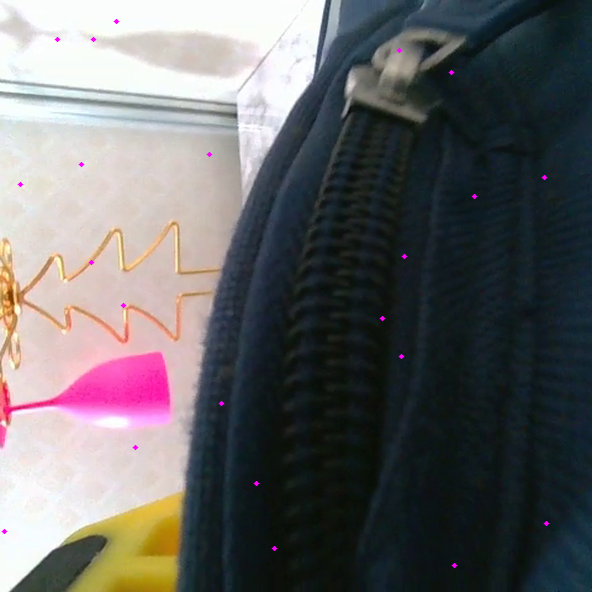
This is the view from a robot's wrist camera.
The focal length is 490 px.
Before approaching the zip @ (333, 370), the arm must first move 2 mm to the right and 28 mm up.
